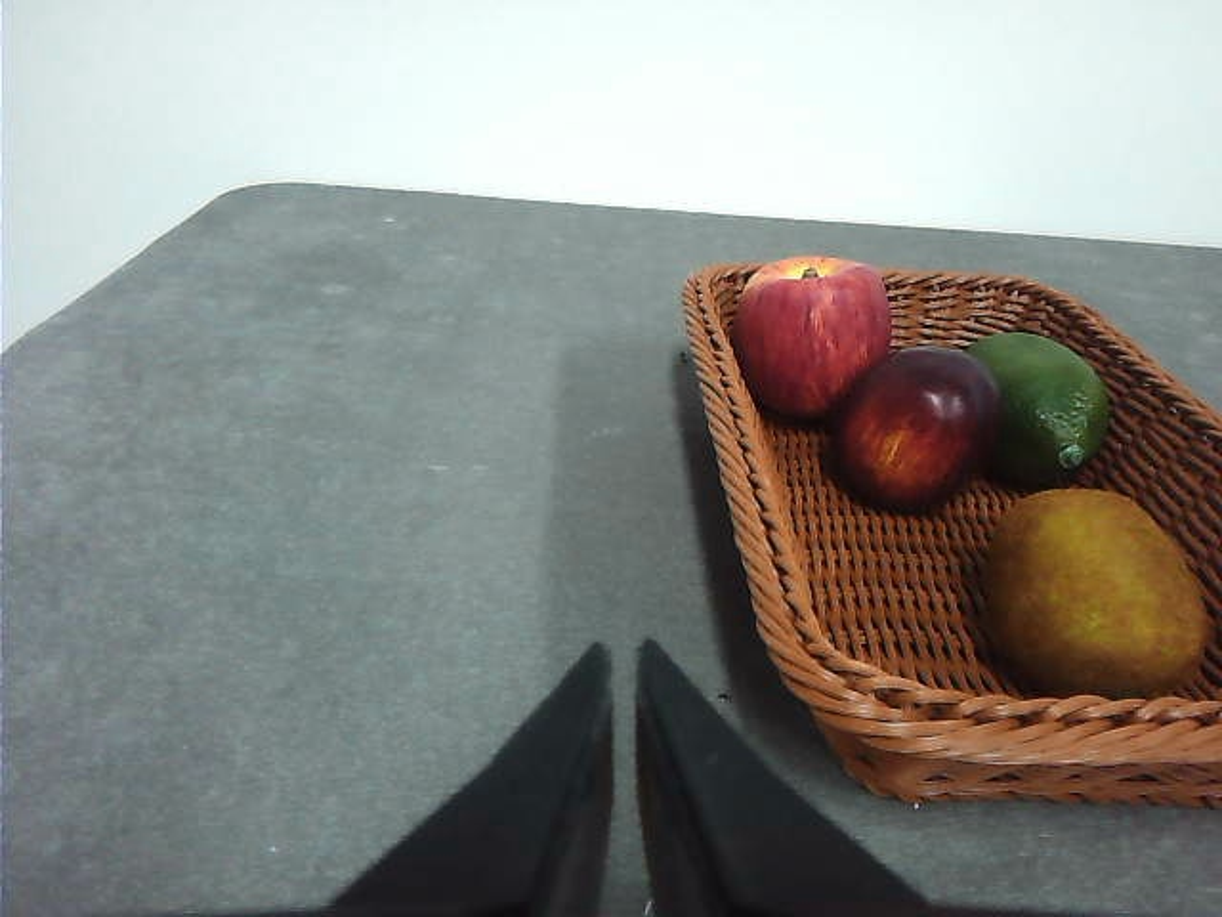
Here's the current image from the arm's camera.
[request] Tell me how wide the dark red fruit at (913, 425) is. Tell me briefly.
[reply] 6.8cm
[request] Using depth, how far is the brown wicker basket at (772, 501) from the yellow-brown fruit at (1095, 593)? Answer in a sentence.
[reply] I'd say 9.4cm.
[request] nearer the camera? the small green fruit at (1041, 405) or the yellow-brown fruit at (1095, 593)
Answer in a sentence.
[reply] The yellow-brown fruit is in front.
[request] Could you estimate how far the red apple at (812, 335) is from the camera? Answer in a sentence.
[reply] I'd estimate 36.5cm.
